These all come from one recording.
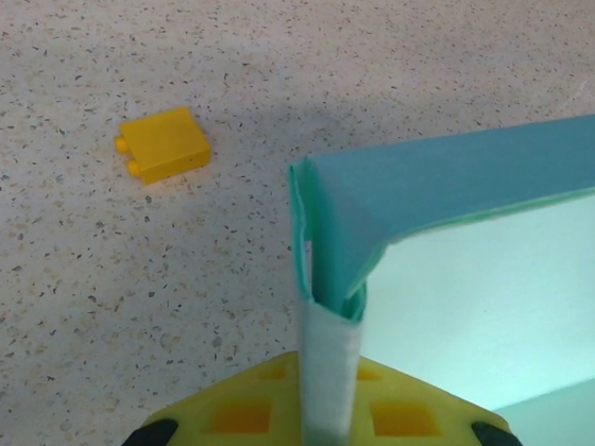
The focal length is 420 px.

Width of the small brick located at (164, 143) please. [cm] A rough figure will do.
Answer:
4 cm
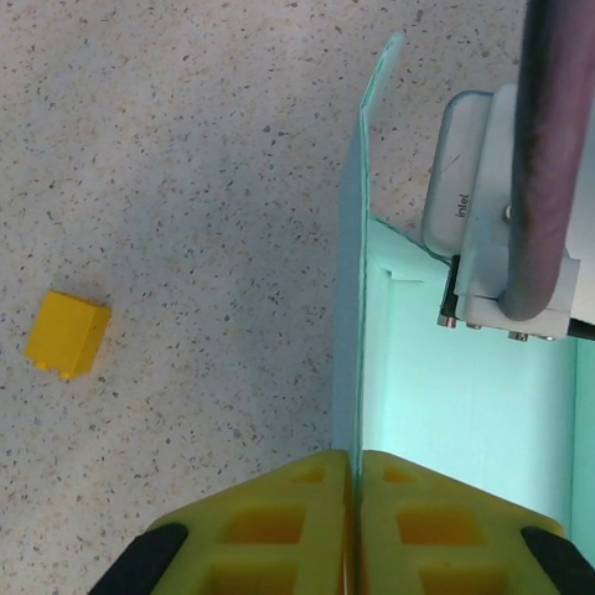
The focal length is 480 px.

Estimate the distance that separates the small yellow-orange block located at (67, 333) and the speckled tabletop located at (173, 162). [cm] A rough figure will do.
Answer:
11 cm
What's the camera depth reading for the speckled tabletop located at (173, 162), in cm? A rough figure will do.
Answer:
28 cm
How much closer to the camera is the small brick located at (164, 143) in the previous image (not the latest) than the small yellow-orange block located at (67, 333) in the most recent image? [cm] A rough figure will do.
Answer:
4 cm
